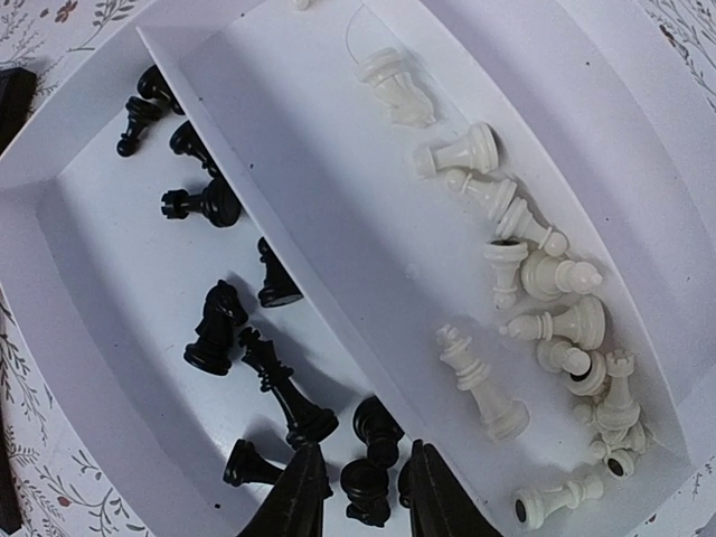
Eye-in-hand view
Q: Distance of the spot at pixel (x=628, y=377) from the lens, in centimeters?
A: Roughly 11.6 cm from the viewpoint.
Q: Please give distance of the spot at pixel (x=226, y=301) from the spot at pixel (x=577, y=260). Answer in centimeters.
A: Roughly 12.1 cm in a straight line.
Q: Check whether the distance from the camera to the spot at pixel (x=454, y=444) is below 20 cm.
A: Yes
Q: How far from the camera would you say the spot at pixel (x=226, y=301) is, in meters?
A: 0.128 m, roughly.
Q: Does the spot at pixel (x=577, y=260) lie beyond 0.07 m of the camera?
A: Yes
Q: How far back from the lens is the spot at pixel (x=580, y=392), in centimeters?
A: 12.0 cm.
